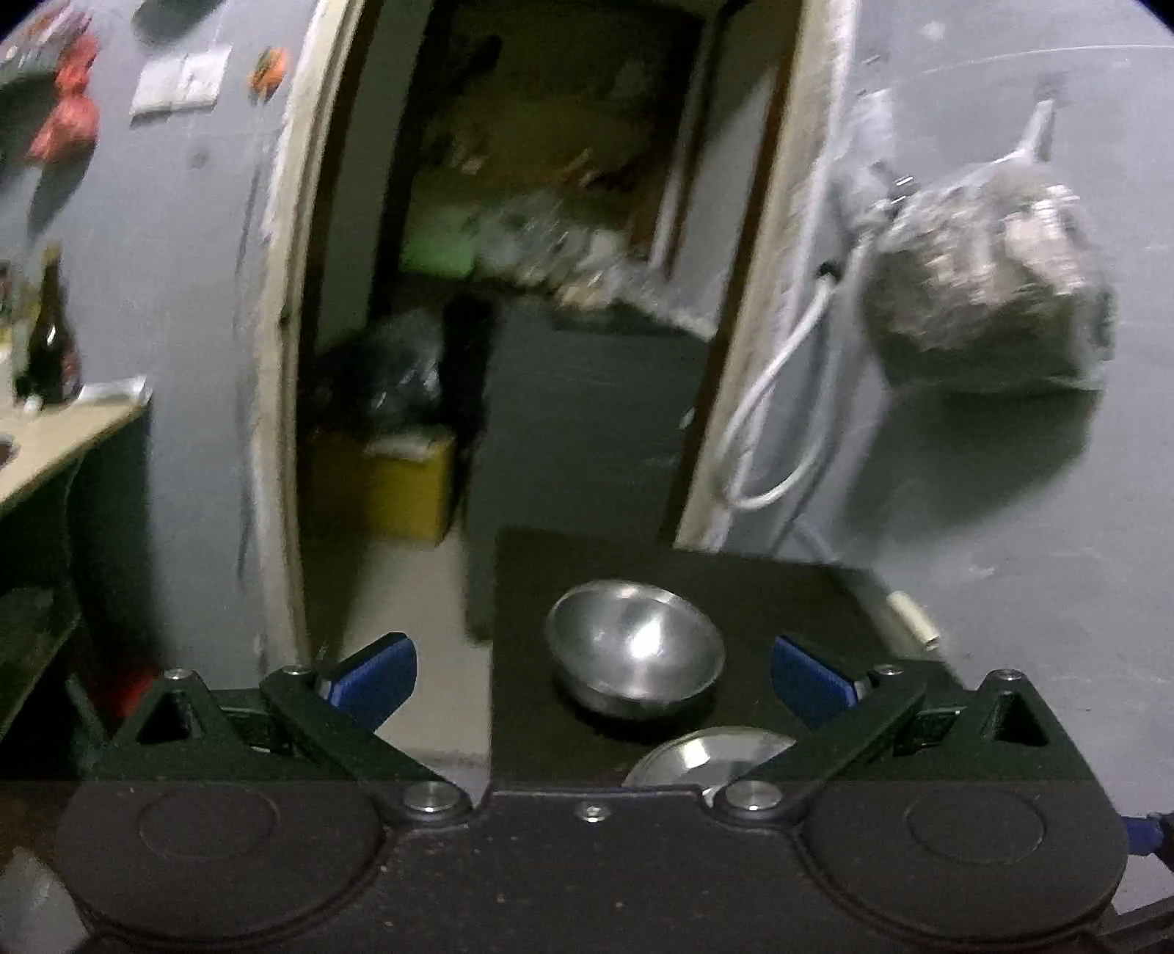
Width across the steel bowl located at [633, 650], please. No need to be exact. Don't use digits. thirteen centimetres
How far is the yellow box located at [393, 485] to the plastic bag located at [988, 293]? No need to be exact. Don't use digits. one hundred sixty-eight centimetres
